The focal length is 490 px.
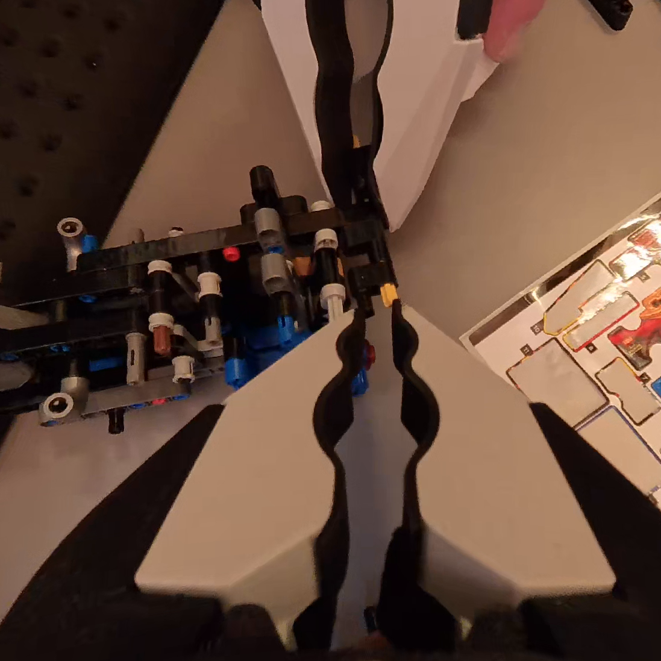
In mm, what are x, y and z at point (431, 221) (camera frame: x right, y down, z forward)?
(45, -46, 207)

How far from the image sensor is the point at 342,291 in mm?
154

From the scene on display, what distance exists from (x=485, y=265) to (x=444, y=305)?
2.4cm

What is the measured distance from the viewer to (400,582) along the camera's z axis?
0.170 meters

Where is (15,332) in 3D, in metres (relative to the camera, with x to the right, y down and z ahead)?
(-0.096, 0.002, 0.162)

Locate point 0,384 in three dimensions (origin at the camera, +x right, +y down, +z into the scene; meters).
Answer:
(-0.104, 0.019, 0.168)

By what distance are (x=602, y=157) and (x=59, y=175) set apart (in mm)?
231

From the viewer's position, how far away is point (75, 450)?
210mm

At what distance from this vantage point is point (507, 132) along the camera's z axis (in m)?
0.211

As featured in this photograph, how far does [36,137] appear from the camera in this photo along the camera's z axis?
9.11 inches

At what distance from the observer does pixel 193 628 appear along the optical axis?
0.192 ft

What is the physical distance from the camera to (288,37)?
151 mm

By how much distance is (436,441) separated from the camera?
0.273ft

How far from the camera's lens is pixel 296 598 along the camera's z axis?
7.0 cm
